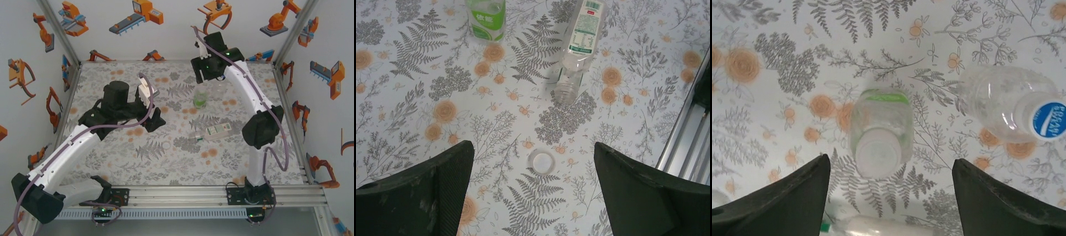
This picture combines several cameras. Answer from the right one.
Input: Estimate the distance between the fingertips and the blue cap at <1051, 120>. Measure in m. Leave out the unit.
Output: 0.112
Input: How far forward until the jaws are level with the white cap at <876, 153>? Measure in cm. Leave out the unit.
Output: 3.1
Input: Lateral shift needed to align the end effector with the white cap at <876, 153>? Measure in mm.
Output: 11 left
